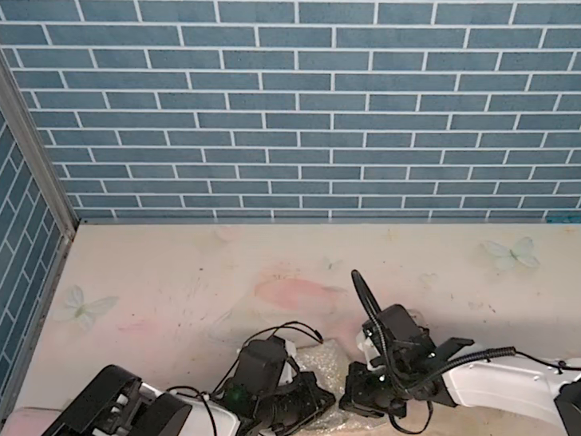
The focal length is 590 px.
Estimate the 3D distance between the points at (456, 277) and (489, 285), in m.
0.065
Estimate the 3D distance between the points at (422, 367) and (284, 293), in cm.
46.2
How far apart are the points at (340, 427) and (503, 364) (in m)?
0.361
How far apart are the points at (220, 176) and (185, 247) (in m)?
0.163
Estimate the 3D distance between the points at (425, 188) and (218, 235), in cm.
43.9
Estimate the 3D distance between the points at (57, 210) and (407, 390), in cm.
86.4
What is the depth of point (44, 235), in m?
1.190
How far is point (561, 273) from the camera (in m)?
1.166
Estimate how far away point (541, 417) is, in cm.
58.2
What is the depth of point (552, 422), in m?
0.568
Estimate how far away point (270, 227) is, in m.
1.254
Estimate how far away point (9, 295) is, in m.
1.055
